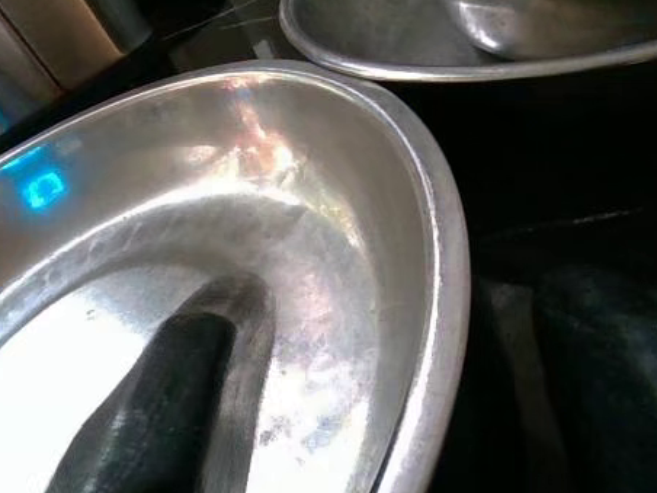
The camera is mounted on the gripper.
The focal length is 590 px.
pixel (x=151, y=137) range from camera - 182 mm.
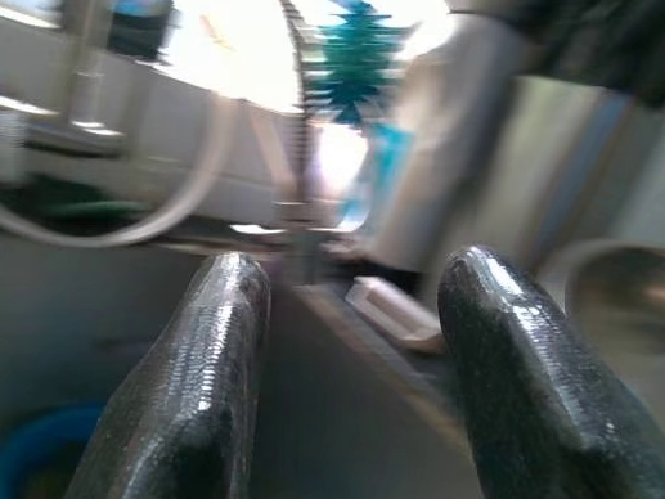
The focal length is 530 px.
pixel (x=499, y=376) range from camera - 72 mm.
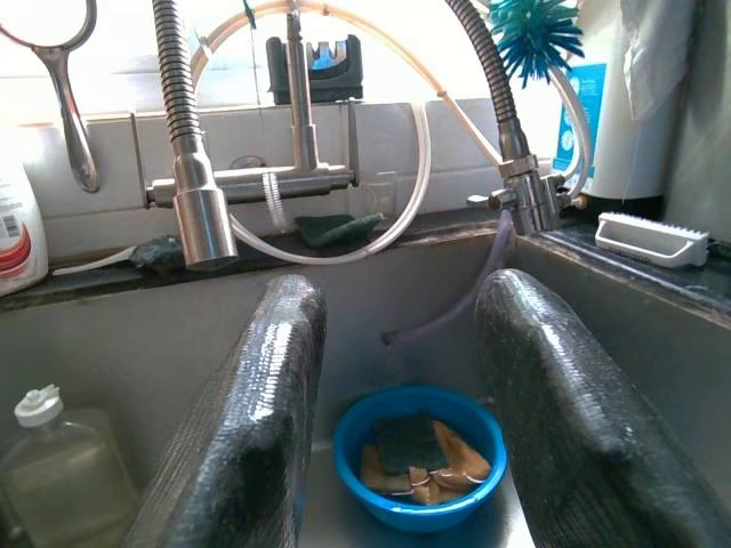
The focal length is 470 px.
pixel (x=504, y=204) range from camera - 292 mm.
